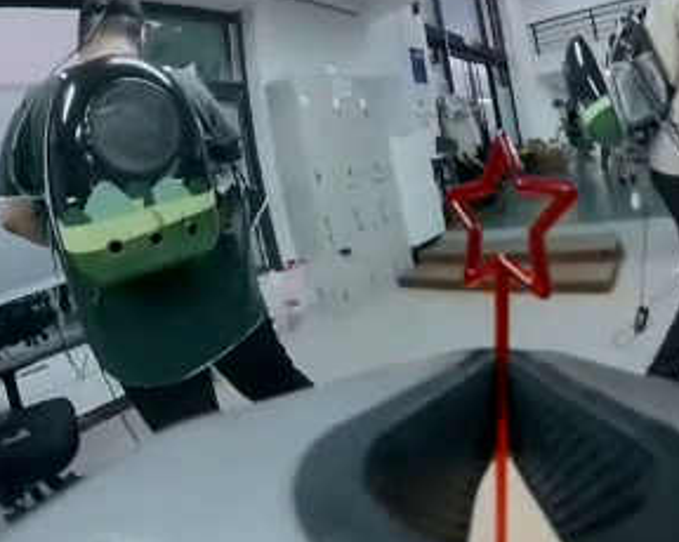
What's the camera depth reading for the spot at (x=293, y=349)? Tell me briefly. The estimated depth of the spot at (x=293, y=349) from the camera is 260 centimeters.
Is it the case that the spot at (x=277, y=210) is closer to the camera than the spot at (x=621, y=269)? no
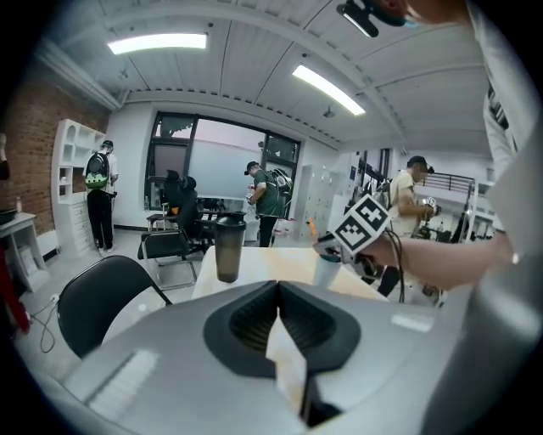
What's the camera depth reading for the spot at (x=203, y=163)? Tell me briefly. The estimated depth of the spot at (x=203, y=163) from the camera is 251 centimeters.
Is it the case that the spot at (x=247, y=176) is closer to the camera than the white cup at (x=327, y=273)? no
